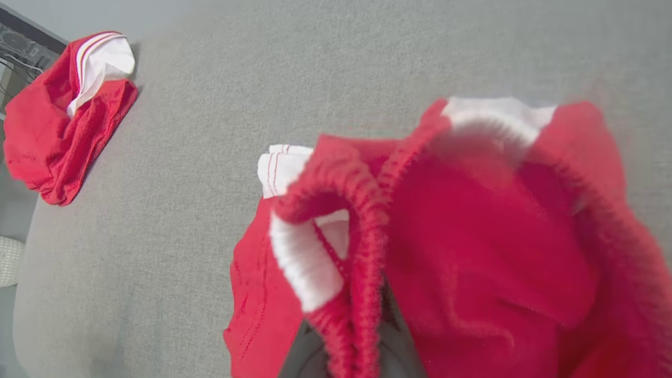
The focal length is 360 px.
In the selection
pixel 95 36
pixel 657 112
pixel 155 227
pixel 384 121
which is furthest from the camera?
pixel 95 36

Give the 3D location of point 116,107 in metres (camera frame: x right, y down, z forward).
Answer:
(-0.249, -0.092, 0.419)

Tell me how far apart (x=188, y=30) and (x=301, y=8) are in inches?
7.13

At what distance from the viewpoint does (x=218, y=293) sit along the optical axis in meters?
0.250

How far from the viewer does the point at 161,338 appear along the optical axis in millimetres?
276

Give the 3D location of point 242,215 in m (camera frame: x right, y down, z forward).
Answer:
(-0.067, 0.019, 0.258)

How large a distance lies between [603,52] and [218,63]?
300 millimetres

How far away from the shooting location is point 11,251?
3.865 feet

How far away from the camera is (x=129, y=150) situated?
15.29 inches

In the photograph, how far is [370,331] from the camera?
0.069 meters

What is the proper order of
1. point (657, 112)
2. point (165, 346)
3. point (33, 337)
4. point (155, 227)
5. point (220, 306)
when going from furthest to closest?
1. point (33, 337)
2. point (155, 227)
3. point (165, 346)
4. point (220, 306)
5. point (657, 112)

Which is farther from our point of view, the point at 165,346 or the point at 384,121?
the point at 165,346

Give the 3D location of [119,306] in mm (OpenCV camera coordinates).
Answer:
(-194, 105, 319)

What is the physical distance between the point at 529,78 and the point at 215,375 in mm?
263

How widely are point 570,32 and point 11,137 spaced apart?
23.35 inches

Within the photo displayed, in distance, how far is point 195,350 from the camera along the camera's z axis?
9.96 inches

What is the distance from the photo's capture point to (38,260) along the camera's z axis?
0.460 metres

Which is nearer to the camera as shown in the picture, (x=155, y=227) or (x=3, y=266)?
(x=155, y=227)

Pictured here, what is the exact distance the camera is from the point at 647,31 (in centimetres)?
16.0

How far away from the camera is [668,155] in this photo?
0.141m

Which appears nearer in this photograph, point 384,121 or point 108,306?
point 384,121

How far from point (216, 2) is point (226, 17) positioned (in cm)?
5.2

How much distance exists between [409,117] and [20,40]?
1.592m
